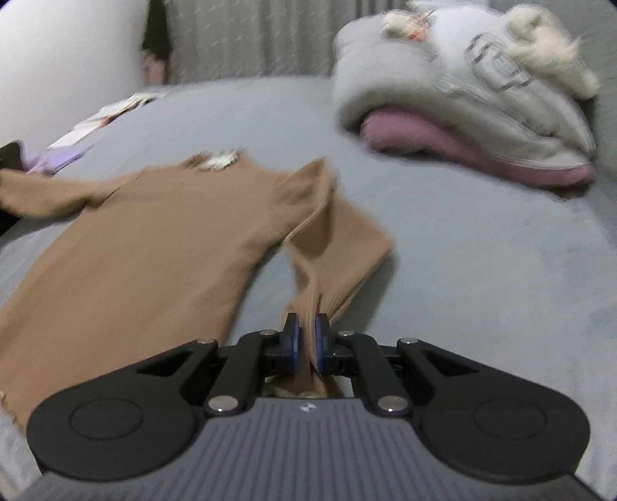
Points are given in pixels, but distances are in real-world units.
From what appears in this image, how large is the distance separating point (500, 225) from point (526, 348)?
19.9 cm

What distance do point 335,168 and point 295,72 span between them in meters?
2.094

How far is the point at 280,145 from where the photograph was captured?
21.50 inches

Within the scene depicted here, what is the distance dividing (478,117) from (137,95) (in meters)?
1.700

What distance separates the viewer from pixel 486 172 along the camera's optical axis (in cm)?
44.5

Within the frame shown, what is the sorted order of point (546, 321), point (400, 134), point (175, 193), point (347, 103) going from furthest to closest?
point (347, 103) → point (400, 134) → point (175, 193) → point (546, 321)

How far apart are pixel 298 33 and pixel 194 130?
73.18 inches

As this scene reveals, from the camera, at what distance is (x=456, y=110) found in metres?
0.393

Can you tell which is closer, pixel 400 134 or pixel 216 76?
pixel 400 134

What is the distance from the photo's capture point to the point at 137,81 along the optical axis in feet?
6.382

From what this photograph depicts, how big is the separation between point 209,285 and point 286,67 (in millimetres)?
2386

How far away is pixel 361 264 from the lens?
21.9 centimetres

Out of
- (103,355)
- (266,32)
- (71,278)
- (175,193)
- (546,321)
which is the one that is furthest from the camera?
(266,32)

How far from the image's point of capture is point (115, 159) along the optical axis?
57.3 cm

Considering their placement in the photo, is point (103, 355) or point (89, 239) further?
point (89, 239)

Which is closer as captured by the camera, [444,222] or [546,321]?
[546,321]

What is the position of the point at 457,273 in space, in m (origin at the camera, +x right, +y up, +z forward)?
(0.155, -0.021, 0.276)

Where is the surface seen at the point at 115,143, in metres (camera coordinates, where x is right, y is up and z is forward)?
(-0.586, 0.328, 0.679)

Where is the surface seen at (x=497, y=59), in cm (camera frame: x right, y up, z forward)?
(34.1, 35.2, 35.0)

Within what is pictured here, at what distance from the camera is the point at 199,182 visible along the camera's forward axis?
391mm

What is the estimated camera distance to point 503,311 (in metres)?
0.233

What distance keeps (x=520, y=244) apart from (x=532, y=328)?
0.139 m

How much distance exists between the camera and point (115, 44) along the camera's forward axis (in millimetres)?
1510
